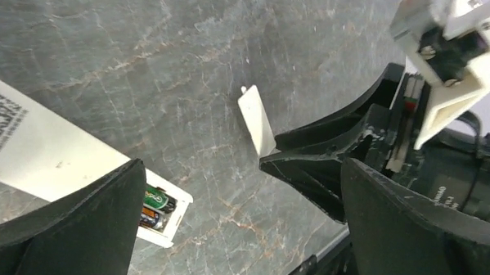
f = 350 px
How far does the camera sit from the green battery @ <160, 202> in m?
about 0.208 m
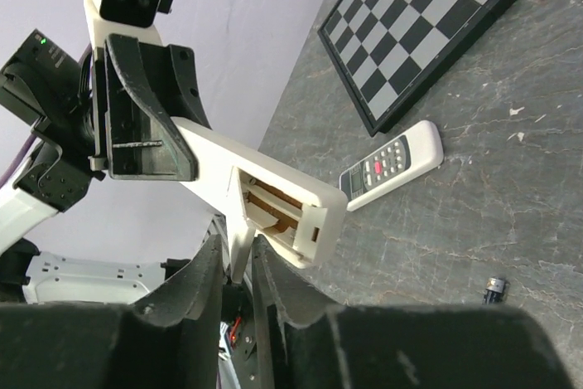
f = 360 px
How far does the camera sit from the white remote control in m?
about 0.368 m
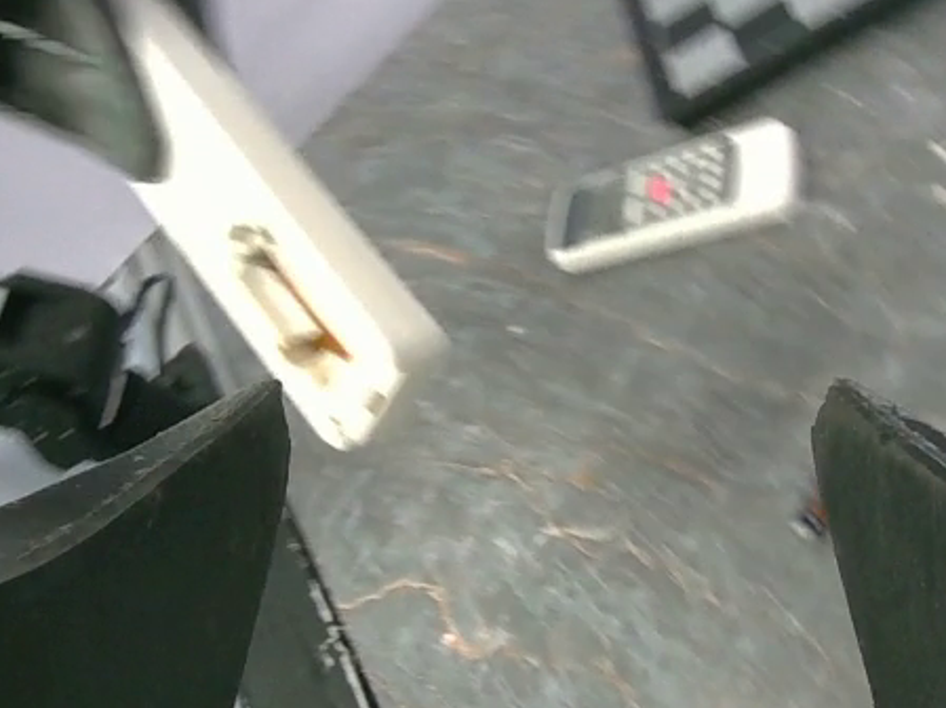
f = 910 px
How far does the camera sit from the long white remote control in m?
about 0.443 m
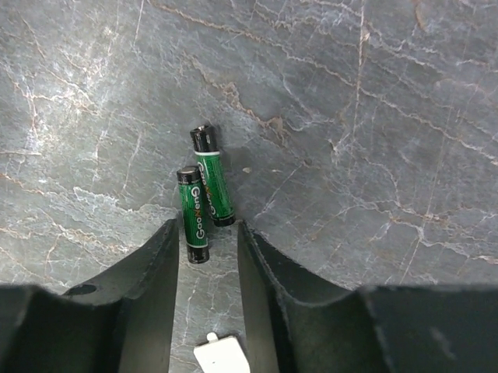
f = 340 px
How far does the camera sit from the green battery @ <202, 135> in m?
about 0.136 m
